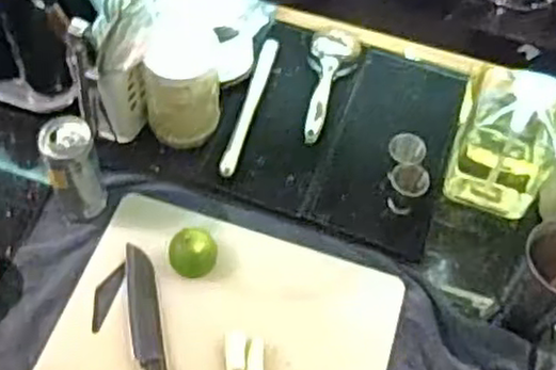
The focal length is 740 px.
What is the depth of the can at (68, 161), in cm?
84.1
